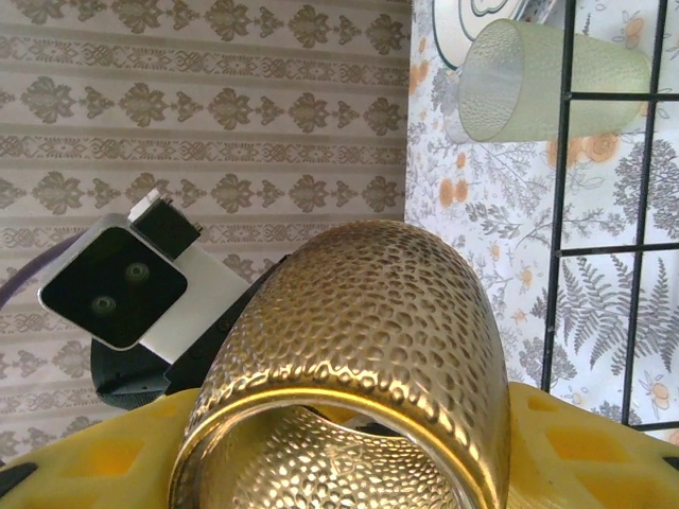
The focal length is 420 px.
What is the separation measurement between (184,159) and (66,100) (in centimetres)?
19.0

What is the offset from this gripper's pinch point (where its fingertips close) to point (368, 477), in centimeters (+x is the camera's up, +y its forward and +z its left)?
(-2.0, 0.9, -0.5)

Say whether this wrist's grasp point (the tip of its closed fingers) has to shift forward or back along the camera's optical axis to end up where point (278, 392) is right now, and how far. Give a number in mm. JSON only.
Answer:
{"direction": "back", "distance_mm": 30}

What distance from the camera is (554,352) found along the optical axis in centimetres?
39.1

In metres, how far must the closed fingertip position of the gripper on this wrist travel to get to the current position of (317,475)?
0.021

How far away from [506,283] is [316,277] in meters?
0.415

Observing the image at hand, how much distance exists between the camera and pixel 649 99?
0.725 feet

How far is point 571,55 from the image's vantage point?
20.9 centimetres

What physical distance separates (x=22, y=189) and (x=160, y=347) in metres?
0.638

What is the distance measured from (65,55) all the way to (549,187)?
0.703 meters

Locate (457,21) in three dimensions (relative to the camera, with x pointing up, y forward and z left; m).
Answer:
(0.273, 0.483, -0.135)

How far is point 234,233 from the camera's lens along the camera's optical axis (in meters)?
0.735

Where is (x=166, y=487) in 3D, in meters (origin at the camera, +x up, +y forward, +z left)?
(-0.041, 0.072, 0.031)

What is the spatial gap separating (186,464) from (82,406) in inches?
32.08

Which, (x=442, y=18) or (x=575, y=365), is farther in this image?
(x=442, y=18)

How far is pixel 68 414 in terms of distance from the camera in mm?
719

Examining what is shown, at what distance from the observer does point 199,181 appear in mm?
705

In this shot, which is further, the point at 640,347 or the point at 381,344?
the point at 640,347

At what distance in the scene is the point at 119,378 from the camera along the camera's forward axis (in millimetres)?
236

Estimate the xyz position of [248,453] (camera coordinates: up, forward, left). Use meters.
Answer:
(-0.046, 0.094, 0.021)

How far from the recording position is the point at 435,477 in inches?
3.87

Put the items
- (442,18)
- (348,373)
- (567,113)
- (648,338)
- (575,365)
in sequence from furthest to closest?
(442,18) > (575,365) > (648,338) > (567,113) > (348,373)

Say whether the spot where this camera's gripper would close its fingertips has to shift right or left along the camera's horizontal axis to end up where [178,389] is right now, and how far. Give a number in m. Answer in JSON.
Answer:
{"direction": "left", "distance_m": 0.071}

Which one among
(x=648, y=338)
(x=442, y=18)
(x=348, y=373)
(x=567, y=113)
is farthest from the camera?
(x=442, y=18)

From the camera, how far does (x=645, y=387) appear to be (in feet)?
0.985

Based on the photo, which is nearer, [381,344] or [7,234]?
[381,344]

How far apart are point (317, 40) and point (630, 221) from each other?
0.589 m
